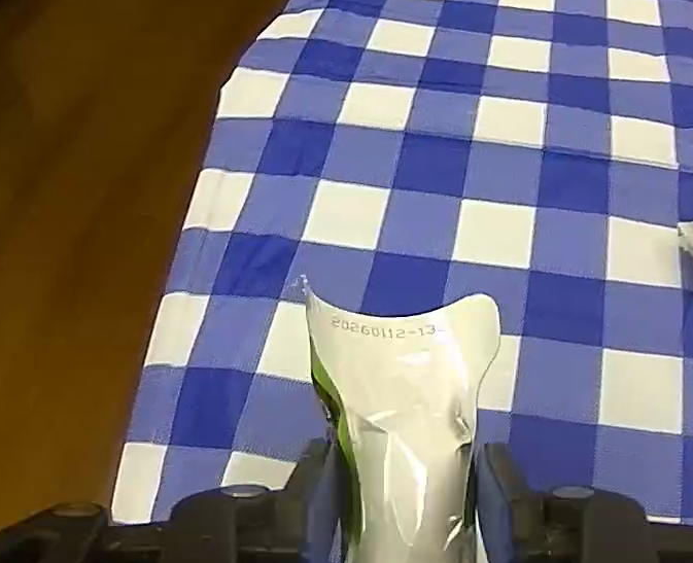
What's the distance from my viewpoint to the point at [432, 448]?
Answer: Close to 14.4 centimeters.
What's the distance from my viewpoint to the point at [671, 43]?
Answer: Close to 33.5 centimeters.
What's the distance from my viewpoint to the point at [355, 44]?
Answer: Close to 34.2 centimeters.
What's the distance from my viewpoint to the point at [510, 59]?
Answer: Close to 33.3 centimeters.
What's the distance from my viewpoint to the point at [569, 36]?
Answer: Close to 34.3 centimeters.
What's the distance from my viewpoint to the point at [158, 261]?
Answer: Close to 128.0 centimeters.
